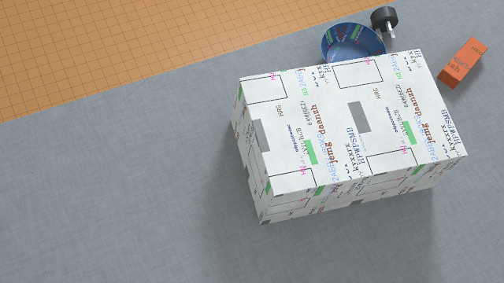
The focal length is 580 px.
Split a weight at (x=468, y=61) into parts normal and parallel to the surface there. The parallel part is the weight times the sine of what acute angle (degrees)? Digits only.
0
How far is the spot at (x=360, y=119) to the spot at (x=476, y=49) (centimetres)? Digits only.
32
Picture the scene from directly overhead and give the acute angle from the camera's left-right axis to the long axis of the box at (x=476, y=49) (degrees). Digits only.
49
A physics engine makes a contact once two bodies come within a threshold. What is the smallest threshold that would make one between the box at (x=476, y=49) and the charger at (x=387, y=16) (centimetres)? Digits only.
9
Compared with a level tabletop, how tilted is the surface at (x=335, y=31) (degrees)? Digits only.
62
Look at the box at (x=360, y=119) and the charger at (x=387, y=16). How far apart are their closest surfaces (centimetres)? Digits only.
9
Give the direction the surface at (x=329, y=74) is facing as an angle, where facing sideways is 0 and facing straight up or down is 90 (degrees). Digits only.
90
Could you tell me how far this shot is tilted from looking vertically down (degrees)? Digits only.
27
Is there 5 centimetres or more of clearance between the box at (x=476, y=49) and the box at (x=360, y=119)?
Yes.
